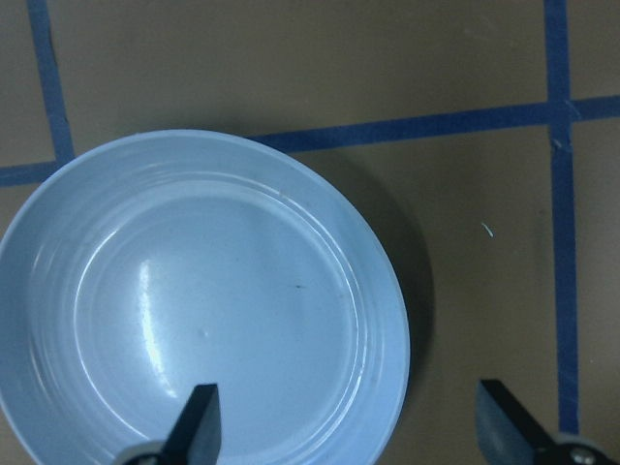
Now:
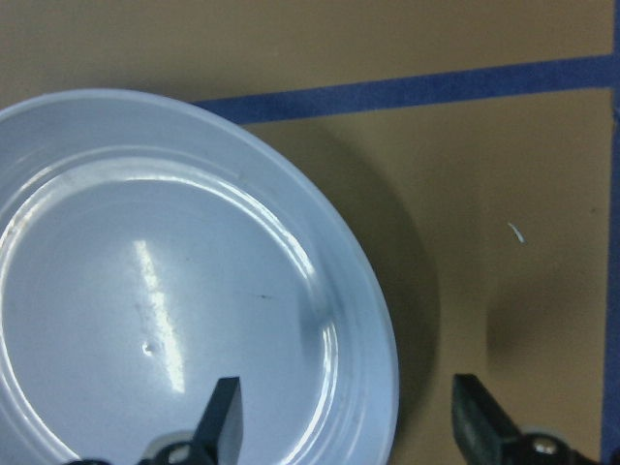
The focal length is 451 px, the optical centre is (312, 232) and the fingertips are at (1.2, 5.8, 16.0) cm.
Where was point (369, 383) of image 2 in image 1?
[385, 350]
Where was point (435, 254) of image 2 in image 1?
[429, 247]
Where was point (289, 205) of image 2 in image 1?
[321, 214]
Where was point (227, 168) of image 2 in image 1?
[271, 186]
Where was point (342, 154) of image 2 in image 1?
[357, 176]
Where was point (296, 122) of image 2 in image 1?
[323, 152]
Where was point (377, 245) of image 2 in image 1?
[386, 244]
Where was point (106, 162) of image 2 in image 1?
[171, 185]
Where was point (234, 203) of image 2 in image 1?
[276, 214]
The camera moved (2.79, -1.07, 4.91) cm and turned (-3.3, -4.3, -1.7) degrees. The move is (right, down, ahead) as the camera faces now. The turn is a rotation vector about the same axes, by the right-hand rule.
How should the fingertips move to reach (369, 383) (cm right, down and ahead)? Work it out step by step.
Match in image 1: (385, 350)
Lens distortion: small
Without the rotation = (385, 350) rotated by (3.3, 4.3, 1.7) degrees = (416, 327)
Disparity in y = 327 - 383 = -56 px
Pixels from centre = 327 - 232 = 95 px
Depth = (focal length · move down - pixels from centre · move ahead) / disparity = (451 · (-1.07) - 95 · 4.91) / (-56) = (-482.57 - 466.45) / (-56) = -949.02 / (-56) = 16.9 cm
Right of the camera = (x - centre x) · depth / focal length = (369 - 312) · 16.9 / 451 = 2.1 cm
Down from the camera = (y - centre y) · depth / focal length = (383 - 232) · 16.9 / 451 = 5.7 cm
From the fingertips = (right, down, depth) - fingertips = (2.1, 5.7, 16.9) - (1.2, 5.8, 16.0) = (0.9, -0.1, 0.9) cm
Is that point where the fingertips would close? maybe
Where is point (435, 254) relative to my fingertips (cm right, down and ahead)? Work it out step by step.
Match in image 1: (429, 247)
Lens distortion: small
Without the rotation = (429, 247) rotated by (3.3, 4.3, 1.7) degrees = (466, 225)
Disparity in x = 466 - 435 = 31 px
Pixels from centre = 466 - 312 = 154 px
Depth = (focal length · move right - pixels from centre · move ahead) / disparity = (451 · 2.79 - 154 · 4.91) / 31 = (1258.29 - 756.14) / 31 = 502.15 / 31 = 16.2 cm
Right of the camera = (x - centre x) · depth / focal length = (435 - 312) · 16.2 / 451 = 4.4 cm
Down from the camera = (y - centre y) · depth / focal length = (254 - 232) · 16.2 / 451 = 0.8 cm
From the fingertips = (right, down, depth) - fingertips = (4.4, 0.8, 16.2) - (1.2, 5.8, 16.0) = (3.2, -5.0, 0.2) cm
Is that point where the fingertips would close? no
